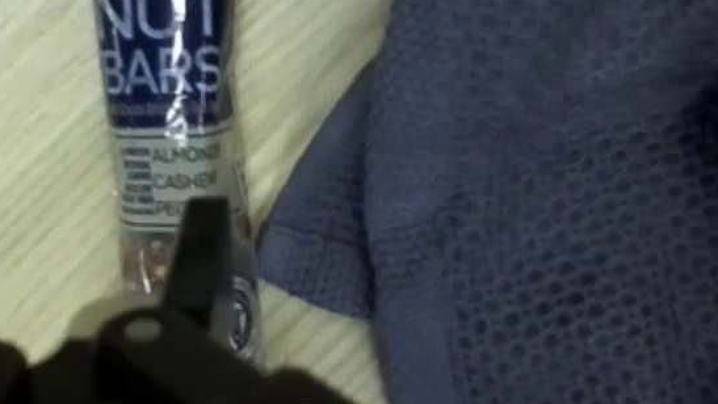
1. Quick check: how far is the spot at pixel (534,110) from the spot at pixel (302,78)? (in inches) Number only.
2.3
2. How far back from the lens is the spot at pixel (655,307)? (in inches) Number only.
9.7
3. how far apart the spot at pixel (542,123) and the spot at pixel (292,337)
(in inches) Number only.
3.3
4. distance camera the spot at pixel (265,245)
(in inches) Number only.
9.5
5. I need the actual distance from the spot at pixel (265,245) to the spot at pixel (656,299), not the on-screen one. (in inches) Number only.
3.9
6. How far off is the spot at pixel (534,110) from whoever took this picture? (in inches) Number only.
8.6
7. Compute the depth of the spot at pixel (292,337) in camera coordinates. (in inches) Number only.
9.9
